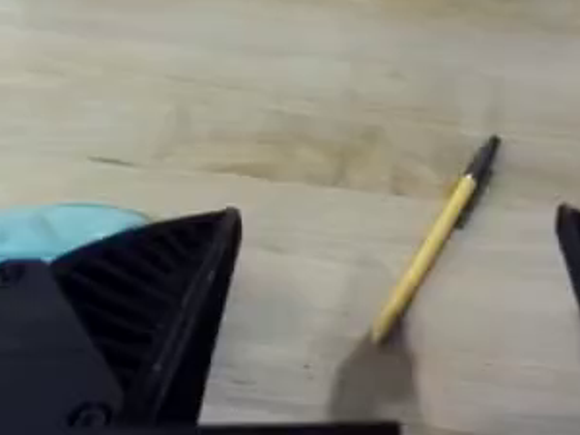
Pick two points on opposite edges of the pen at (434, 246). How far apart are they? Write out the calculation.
True size ≈ 14.4 cm
Edges: (377, 343), (498, 140)
Size in the image = √((498 − 377)² + (343 − 140)²) = 236 px
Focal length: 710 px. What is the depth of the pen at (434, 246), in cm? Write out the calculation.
Depth = focal length × true size / size in the image = 710 × 14.4 / 236 = 43.3 cm
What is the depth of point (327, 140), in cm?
45.8
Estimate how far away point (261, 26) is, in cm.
49.5
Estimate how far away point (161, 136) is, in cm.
46.5
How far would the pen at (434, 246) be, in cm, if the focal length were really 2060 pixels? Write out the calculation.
Depth = focal length × true size / size in the image = 2060 × 14.4 / 236 = 125.7 cm
